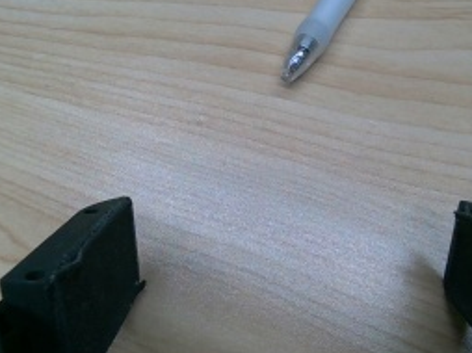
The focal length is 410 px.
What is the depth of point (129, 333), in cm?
9.6
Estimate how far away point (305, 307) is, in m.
0.099
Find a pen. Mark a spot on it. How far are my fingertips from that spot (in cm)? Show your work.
Where the fingertips would meet: at (289, 233), depth: about 11.2 cm
Pen: at (316, 28), depth: about 13.2 cm
Ahead = object depth - fingertip depth = 13.2 - 11.2 = 2.0 cm
Right of the fingertips: about 1.1 cm
Down from the fingertips: about -6.6 cm
Straight-line distance = sqrt(ahead^2 + right^2 + down^2) = sqrt(2.0^2 + 1.1^2 + (-6.6)^2) = 7.0 cm
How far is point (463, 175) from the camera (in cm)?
11.7
